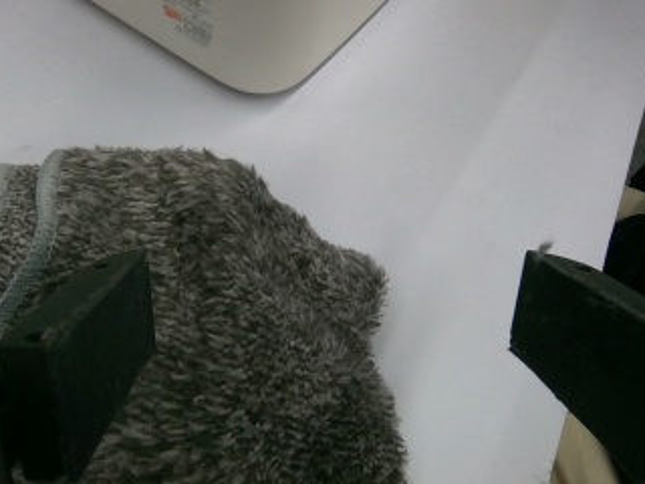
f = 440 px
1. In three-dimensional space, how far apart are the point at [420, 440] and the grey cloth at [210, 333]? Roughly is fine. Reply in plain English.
The vector from the point at [420, 440] to the grey cloth at [210, 333] has a length of 0.10 m.
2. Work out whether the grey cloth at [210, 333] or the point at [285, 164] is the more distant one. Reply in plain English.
Of the pair the grey cloth at [210, 333] and the point at [285, 164], the one farther out is the point at [285, 164].
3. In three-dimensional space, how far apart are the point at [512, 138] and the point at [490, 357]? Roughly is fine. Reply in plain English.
A straight line from the point at [512, 138] to the point at [490, 357] would be 0.13 m long.
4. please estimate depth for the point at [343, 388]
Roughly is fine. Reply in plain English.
From the viewpoint of this photo, the point at [343, 388] is 0.13 m away.
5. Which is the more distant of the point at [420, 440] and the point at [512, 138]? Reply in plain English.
Ranking the point at [420, 440] and the point at [512, 138] by depth, the farther comes out as the point at [512, 138].
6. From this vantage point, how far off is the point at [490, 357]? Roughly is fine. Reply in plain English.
The depth of the point at [490, 357] is 0.19 m.
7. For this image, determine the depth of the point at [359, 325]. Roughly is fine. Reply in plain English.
As far as I can tell, the point at [359, 325] is 0.16 m from the camera.
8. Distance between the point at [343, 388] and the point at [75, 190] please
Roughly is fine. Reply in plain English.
The distance separating the point at [343, 388] and the point at [75, 190] is roughly 0.10 m.
